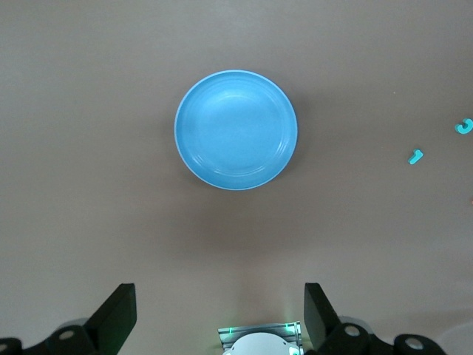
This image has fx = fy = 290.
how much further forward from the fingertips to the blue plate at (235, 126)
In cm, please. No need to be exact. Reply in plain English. Roughly 32 centimetres.
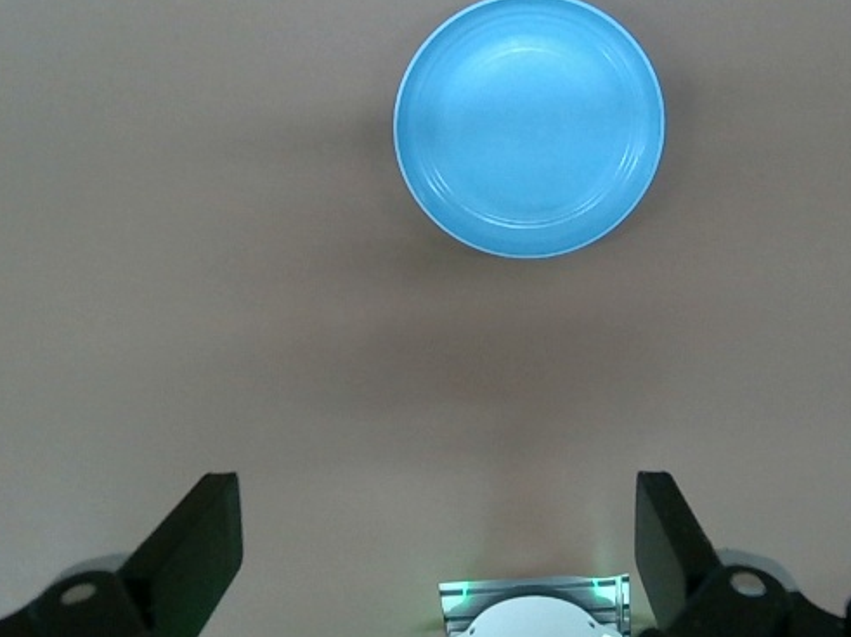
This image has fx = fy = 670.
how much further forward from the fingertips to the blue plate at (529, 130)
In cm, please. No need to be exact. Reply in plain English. Roughly 36 centimetres.
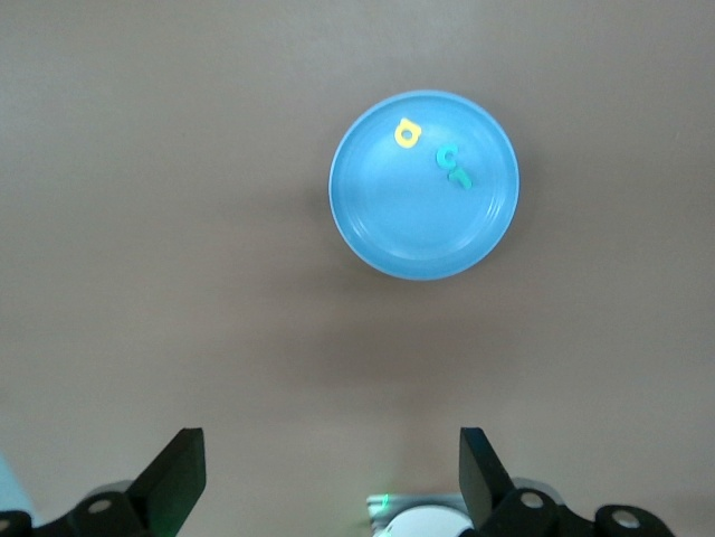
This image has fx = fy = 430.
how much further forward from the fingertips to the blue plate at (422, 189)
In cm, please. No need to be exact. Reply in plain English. Roughly 32 centimetres.
